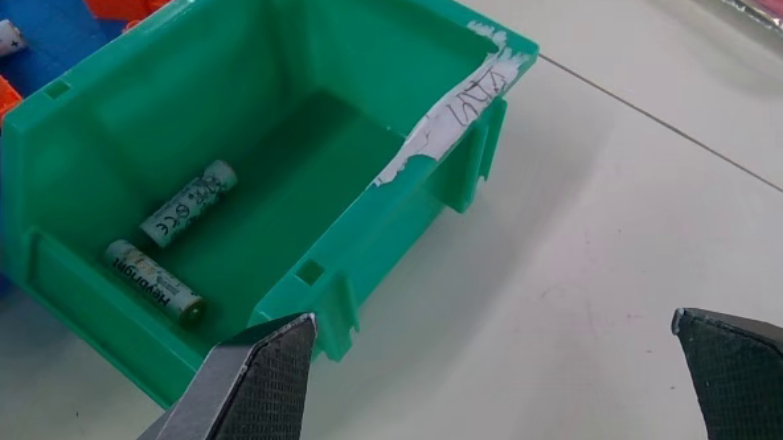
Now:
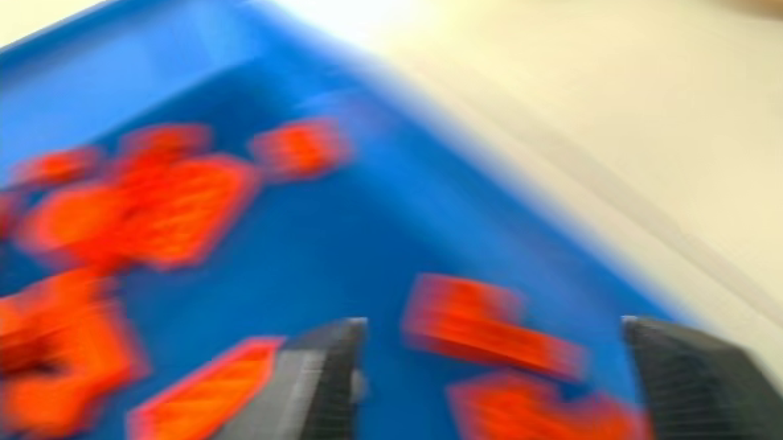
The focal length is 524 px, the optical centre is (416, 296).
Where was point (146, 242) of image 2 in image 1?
out of view
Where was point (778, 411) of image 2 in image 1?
on the gripper
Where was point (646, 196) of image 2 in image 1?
out of view
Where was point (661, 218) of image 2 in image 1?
out of view
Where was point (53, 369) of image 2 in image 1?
out of view
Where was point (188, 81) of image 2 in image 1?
out of view
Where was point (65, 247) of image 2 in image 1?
out of view
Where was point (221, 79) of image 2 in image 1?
out of view
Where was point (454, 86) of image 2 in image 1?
out of view
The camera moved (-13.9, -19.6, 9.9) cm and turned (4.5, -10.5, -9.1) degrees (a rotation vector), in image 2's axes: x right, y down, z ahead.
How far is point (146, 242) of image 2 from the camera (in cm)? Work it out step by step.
In image 1: out of view, so can't triangulate
Depth ≈ 25.3 cm
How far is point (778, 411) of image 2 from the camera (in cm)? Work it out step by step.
In image 1: it moves with the camera, so can't triangulate
Depth ≈ 6.7 cm
